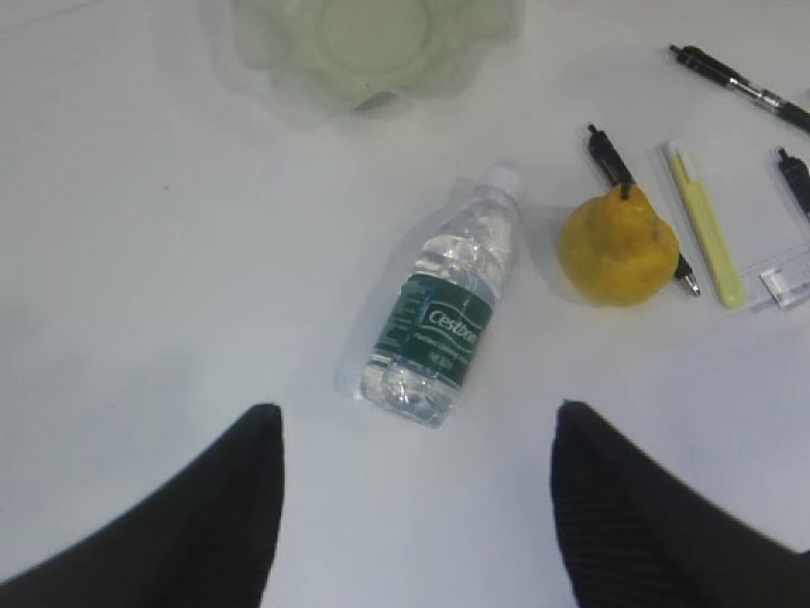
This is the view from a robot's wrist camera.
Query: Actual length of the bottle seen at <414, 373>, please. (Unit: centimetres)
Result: Approximately 17.8 centimetres.
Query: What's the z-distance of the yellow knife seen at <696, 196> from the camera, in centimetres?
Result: Approximately 44.0 centimetres.
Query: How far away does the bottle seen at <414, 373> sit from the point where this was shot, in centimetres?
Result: Approximately 36.6 centimetres.
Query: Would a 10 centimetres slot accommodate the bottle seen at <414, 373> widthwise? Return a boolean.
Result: True
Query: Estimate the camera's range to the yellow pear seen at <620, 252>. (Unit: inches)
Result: Approximately 14.8 inches.
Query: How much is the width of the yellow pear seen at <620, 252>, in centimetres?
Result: Approximately 6.5 centimetres.
